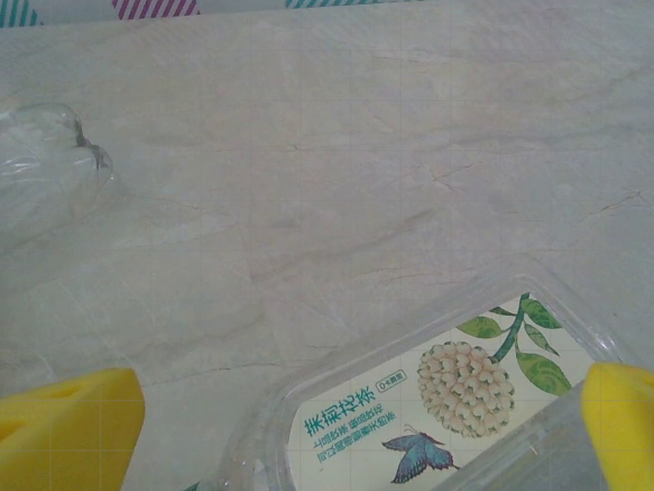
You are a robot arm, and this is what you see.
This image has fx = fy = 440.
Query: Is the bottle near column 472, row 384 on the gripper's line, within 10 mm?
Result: Nope.
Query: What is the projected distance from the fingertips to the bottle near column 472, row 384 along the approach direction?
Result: 11 mm in the pointing direction.
